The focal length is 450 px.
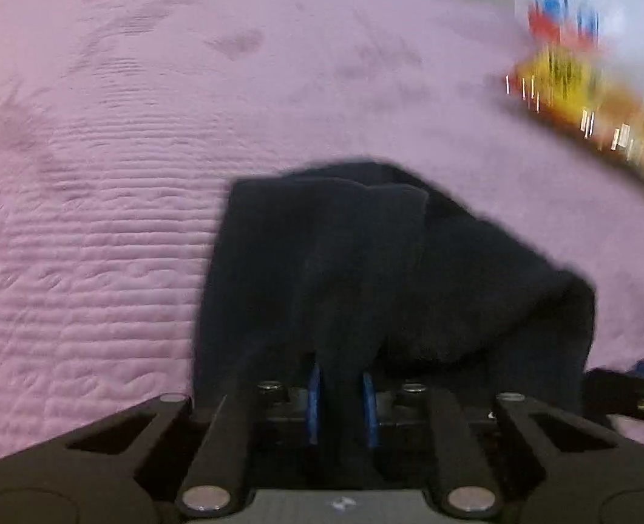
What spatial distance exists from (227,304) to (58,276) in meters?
0.116

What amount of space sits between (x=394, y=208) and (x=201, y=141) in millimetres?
196

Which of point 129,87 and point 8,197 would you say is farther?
point 129,87

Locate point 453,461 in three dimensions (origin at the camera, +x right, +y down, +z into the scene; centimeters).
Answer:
(2.2, 3.3, 6.8)

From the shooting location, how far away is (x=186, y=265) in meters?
0.225

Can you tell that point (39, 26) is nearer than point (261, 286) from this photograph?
No

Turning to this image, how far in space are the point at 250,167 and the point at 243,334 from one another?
164mm

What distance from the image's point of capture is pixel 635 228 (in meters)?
0.318

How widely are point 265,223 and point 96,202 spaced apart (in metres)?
0.146

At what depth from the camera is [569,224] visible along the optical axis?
0.993 ft

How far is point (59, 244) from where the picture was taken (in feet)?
0.719

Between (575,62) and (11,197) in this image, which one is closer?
(11,197)

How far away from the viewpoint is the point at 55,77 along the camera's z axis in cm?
34.4

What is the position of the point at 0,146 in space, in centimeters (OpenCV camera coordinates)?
(-23.8, -8.3, 26.7)

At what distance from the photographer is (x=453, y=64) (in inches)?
19.01

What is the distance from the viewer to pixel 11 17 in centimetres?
45.3

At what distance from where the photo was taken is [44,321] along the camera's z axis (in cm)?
18.7

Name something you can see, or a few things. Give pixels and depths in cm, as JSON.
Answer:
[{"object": "dark navy garment", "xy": [380, 269], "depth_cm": 14.3}, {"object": "pink quilted bedspread", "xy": [40, 190], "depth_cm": 24.4}]
